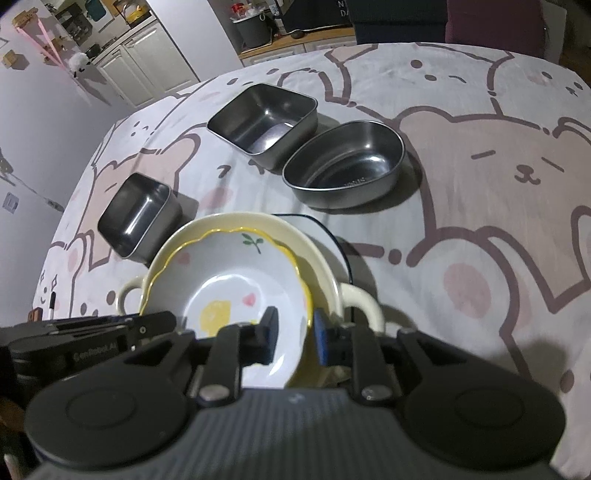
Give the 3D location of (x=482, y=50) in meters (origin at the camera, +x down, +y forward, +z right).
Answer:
(-0.370, 0.312, 0.344)

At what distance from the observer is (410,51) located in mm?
351

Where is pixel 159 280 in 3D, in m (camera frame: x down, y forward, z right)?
(0.026, 0.222, -0.121)

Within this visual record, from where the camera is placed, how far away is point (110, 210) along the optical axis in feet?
1.110

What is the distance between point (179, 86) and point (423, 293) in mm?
2603

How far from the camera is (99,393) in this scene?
46 mm

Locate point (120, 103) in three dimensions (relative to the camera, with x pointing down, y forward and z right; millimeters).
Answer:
(-658, 914, -785)

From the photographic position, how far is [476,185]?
0.749 ft

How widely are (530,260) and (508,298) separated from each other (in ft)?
0.151

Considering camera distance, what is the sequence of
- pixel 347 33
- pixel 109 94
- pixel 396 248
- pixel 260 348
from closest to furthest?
pixel 260 348
pixel 396 248
pixel 109 94
pixel 347 33

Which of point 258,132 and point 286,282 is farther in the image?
point 258,132

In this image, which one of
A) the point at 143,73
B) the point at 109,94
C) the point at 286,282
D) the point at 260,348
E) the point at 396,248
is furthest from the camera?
the point at 143,73

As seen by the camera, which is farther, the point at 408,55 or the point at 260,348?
the point at 408,55

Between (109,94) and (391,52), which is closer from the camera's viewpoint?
(391,52)

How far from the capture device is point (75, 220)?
0.454 m

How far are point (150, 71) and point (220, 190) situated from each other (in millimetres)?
2420

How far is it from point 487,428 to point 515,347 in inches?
7.51

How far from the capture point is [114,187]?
1.432ft

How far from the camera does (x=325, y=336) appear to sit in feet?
0.321

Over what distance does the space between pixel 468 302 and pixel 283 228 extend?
16.3cm

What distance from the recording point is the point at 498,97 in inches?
10.33

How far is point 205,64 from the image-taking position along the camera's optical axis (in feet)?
5.738

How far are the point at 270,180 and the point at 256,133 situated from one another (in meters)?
0.097
